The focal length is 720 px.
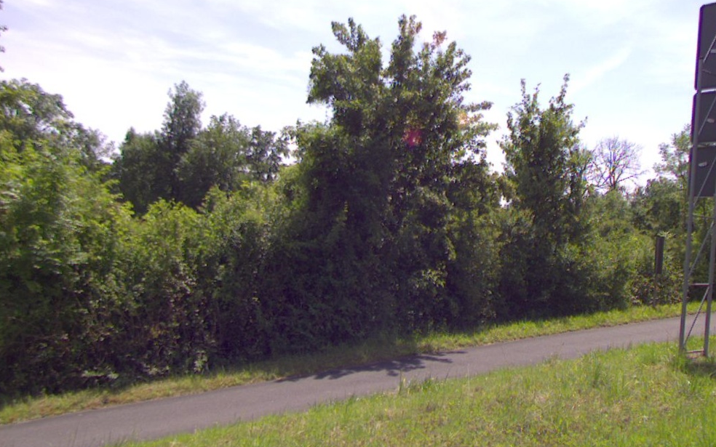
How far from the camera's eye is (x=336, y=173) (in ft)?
46.4

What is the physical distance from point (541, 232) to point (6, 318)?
11909mm

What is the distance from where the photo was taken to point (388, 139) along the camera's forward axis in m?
14.5

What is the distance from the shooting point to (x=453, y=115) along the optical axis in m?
14.2

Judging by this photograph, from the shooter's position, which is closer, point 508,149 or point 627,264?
point 627,264

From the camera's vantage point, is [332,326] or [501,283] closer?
[332,326]

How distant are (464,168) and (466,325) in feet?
12.1

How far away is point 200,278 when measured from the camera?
42.0 ft

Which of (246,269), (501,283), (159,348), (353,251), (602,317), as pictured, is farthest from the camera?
(501,283)

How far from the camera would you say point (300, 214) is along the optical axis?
1432 centimetres

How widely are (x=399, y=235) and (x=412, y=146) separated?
187cm

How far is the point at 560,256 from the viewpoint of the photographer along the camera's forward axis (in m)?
16.9

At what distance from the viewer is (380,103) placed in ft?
47.1

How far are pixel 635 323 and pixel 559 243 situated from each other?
2618 millimetres

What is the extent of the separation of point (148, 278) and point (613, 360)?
7.57 metres

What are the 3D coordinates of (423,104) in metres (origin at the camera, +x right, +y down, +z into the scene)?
(1.31, -2.28, 14.44)

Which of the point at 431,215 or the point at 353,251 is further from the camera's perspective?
the point at 431,215

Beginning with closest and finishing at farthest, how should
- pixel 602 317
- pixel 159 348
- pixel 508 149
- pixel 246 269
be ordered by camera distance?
pixel 159 348
pixel 246 269
pixel 602 317
pixel 508 149

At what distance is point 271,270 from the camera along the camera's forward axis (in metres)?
13.4

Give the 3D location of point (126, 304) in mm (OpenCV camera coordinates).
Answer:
(-3751, 1265, 11814)

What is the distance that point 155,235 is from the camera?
39.8 ft

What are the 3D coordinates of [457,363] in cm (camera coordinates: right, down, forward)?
(168, 228, 1204)

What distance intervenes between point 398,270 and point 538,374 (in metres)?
5.99
